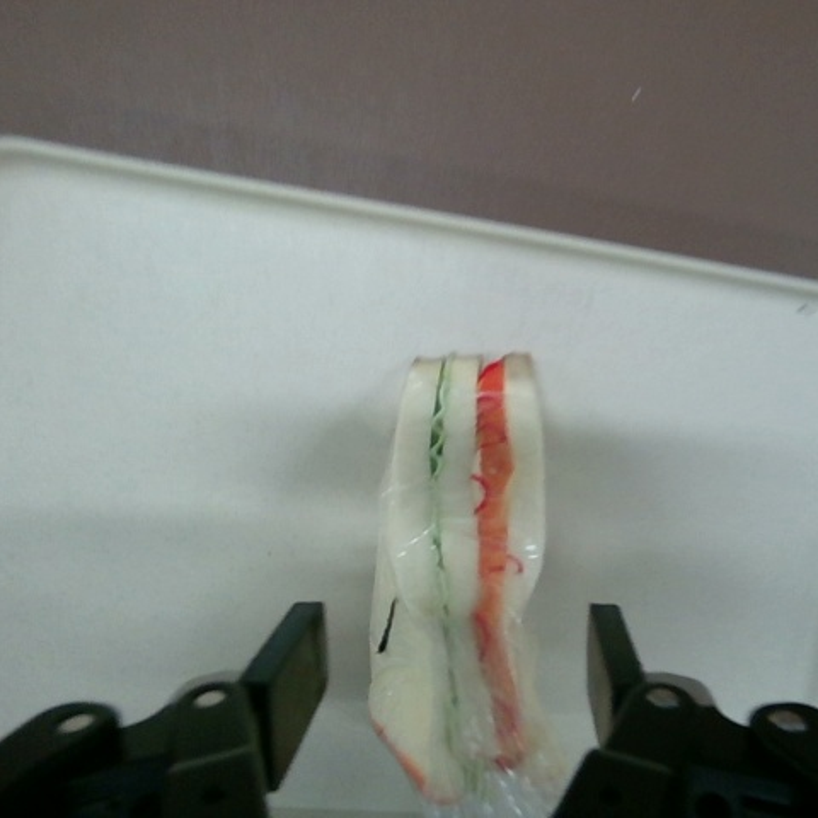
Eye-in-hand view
Is the tray at [164, 341] less than 66 millimetres from where the fingers end? Return a boolean. Answer: False
remaining end effector advance to the sandwich at [464, 581]? Answer: Around 38 millimetres.
